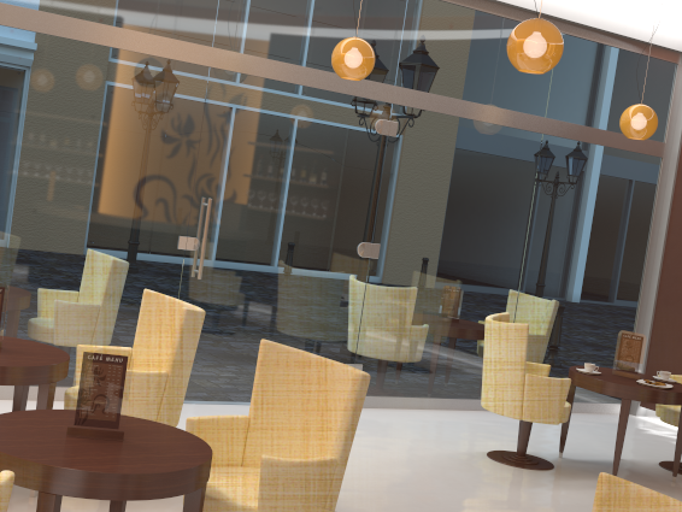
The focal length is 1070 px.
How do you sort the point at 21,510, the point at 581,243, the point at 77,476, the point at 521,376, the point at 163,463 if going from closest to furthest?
the point at 77,476 → the point at 163,463 → the point at 21,510 → the point at 521,376 → the point at 581,243

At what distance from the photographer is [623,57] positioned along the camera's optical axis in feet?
32.6

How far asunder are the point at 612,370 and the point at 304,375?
13.1ft

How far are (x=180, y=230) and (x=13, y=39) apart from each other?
1.78 m

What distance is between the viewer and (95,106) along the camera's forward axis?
732 cm

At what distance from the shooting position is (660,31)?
10.0m

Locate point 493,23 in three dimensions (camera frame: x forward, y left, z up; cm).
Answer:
(908, -128, 197)

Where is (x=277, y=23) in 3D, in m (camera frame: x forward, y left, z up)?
(7.99, 0.48, 1.75)

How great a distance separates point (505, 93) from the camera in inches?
364

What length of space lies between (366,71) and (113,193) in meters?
1.96

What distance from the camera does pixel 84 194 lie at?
7357 millimetres

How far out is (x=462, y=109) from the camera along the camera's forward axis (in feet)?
29.5

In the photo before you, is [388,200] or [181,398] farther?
[388,200]

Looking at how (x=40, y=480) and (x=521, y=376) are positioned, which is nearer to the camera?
(x=40, y=480)

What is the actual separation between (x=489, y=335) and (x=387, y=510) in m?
1.98

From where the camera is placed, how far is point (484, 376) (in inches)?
301

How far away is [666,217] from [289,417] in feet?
21.9

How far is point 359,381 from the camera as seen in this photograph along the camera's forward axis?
13.7 ft

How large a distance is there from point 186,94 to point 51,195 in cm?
123

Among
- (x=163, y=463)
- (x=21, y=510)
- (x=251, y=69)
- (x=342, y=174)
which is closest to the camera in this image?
(x=163, y=463)

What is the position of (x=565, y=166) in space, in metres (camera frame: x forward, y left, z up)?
(9.71, -2.02, 0.80)

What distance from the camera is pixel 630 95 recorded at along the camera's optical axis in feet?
32.9

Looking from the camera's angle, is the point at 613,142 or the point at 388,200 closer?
the point at 388,200
